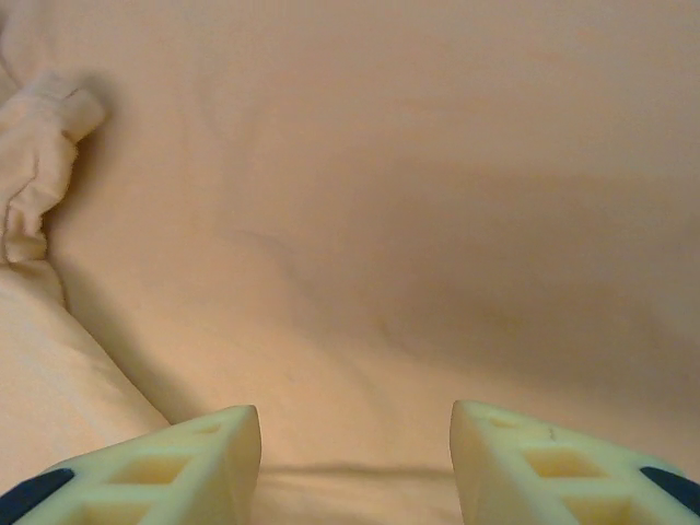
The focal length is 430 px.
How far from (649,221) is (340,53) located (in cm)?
16.3

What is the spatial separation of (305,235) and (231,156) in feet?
0.181

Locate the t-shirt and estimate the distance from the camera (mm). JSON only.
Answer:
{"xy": [383, 219], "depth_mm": 194}

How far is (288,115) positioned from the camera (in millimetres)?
210

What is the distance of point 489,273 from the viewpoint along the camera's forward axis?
7.29 inches

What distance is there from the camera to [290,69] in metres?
0.216

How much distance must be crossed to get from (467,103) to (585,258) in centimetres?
8.8

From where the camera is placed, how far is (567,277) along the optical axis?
0.182 metres

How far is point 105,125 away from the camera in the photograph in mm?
223

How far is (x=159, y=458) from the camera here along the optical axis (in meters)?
0.072

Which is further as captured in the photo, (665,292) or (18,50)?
(18,50)

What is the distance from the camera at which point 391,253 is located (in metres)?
0.192

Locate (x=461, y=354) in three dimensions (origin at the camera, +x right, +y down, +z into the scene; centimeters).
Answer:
(4.7, 4.0, 18.3)

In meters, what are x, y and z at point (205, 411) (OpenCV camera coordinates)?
(-0.067, 0.068, 0.194)

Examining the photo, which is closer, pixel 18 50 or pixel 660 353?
pixel 660 353

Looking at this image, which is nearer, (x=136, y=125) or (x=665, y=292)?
(x=665, y=292)

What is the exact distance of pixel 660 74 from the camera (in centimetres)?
19.2

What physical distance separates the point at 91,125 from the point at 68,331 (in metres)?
0.104
